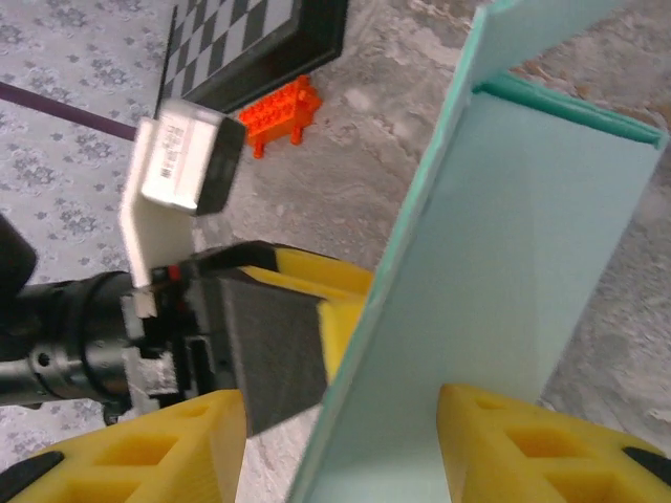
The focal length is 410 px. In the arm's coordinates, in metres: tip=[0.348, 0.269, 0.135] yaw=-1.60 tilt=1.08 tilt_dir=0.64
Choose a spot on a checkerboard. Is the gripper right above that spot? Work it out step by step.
Checkerboard: at (234, 49)
Spot straight below the gripper: (358, 405)
Offset right in the image ≈ -0.215 m
Offset up in the image ≈ 0.311 m
Image right, in the arm's axes = (cos(yaw), sin(yaw)) = (cos(-1.60), sin(-1.60)) = (-0.029, -1.000)
Image up, in the arm's axes = (-sin(yaw), cos(yaw)) = (1.000, -0.029)
Move = offset right · image right + offset up · image up = -0.215 · (-0.029, -1.000) + 0.311 · (1.000, -0.029) = (0.317, 0.206) m
New position = tip + move = (0.348, 0.269) + (0.317, 0.206) = (0.665, 0.475) m
Distance to move = √(0.317² + 0.206²) = 0.378 m
Lined up (within 0.02 m)? 0.378 ≥ 0.02, so no
